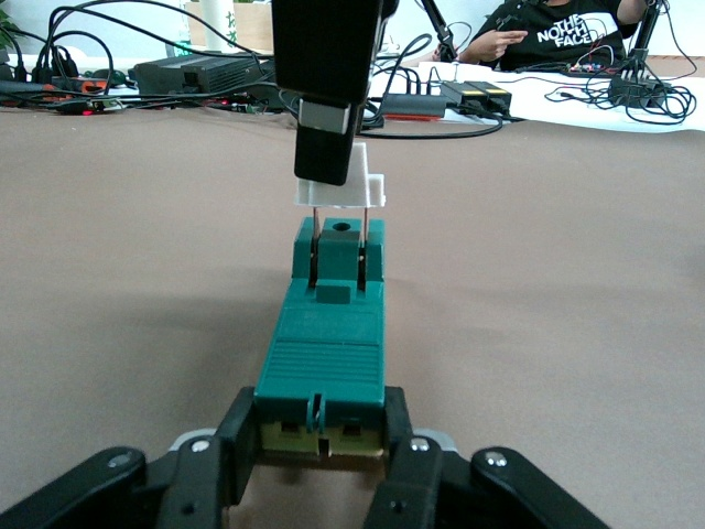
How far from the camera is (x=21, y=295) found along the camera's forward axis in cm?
23.3

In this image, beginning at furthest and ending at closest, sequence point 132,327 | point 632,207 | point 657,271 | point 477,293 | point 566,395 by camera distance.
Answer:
point 632,207, point 657,271, point 477,293, point 132,327, point 566,395

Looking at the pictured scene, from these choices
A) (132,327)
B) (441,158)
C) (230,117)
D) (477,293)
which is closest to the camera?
(132,327)

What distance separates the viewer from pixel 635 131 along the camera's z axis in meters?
0.580

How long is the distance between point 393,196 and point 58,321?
0.822 feet

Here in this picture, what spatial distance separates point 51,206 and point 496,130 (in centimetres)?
50.2

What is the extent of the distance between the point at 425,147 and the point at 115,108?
459mm

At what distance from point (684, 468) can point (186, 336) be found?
21.0 cm

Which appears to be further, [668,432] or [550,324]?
[550,324]

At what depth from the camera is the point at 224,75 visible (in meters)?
0.682

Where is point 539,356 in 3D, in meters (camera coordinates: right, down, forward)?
(0.086, 0.041, 0.199)

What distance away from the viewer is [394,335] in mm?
210

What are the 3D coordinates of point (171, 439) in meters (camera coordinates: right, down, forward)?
(-0.069, 0.063, 0.158)

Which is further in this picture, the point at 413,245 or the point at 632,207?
the point at 632,207

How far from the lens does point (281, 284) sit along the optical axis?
24.6cm

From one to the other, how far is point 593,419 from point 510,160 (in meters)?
0.346

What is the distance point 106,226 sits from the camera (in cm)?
30.5

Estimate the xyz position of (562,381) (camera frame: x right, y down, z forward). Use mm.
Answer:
(90, 49, 185)

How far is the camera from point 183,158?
0.441 m

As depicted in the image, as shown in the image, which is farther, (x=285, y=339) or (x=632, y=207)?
(x=632, y=207)

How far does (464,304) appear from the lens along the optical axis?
233 mm

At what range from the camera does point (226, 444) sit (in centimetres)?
12.2

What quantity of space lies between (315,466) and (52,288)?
190mm
